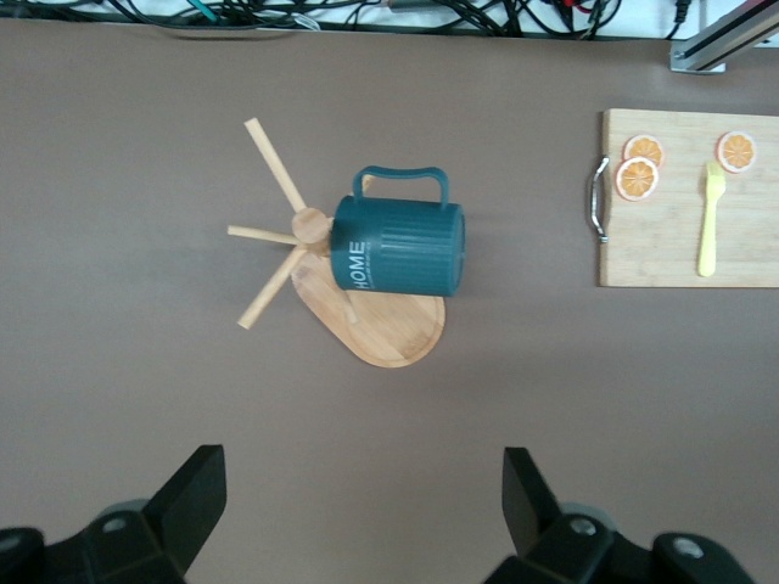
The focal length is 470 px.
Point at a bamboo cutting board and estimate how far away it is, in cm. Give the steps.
Pixel: (665, 250)
Edges: (682, 112), (682, 287)
Apparent size = 287 - 112 = 175 px
Actual size ≈ 23.9 cm
Distance from the camera = focal length × actual size / apparent size = 470 × 23.9 / 175 = 64.2 cm
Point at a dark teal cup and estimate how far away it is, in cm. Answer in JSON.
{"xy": [401, 247], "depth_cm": 35.9}
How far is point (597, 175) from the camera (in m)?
0.63
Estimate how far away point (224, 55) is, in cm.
58.1
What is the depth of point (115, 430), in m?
0.58
